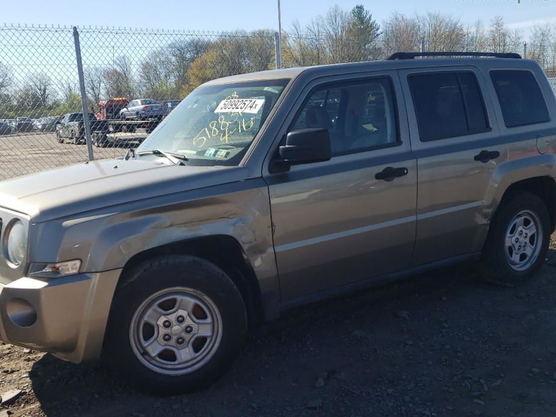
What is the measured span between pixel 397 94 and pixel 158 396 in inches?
109

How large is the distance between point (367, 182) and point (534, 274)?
2351mm

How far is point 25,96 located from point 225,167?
15.6 feet

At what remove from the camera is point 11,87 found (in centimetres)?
729

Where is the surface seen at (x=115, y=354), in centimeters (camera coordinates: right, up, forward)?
(-93, -84, 340)

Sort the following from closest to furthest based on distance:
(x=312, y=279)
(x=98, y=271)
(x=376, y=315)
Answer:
(x=98, y=271) → (x=312, y=279) → (x=376, y=315)

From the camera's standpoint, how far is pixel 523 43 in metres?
12.4

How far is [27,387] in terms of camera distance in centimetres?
376

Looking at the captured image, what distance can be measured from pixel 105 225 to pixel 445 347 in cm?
251

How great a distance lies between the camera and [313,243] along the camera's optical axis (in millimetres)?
4055

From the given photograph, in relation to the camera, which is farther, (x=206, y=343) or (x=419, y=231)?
(x=419, y=231)

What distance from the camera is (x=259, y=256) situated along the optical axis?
12.6ft

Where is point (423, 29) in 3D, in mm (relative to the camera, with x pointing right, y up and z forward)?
(3780, 4648, 15914)

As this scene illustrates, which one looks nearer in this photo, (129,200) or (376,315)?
(129,200)

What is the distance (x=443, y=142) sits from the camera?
4.76m

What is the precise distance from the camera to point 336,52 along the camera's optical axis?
10.7 meters

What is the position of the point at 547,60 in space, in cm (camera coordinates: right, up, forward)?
(801, 439, 1820)

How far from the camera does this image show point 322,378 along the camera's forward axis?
151 inches

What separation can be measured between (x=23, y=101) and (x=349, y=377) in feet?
18.8

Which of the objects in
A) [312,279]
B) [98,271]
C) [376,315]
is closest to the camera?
[98,271]

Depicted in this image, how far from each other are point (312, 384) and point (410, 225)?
1.48 m

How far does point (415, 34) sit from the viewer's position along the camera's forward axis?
15.2 meters

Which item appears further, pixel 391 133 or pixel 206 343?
pixel 391 133
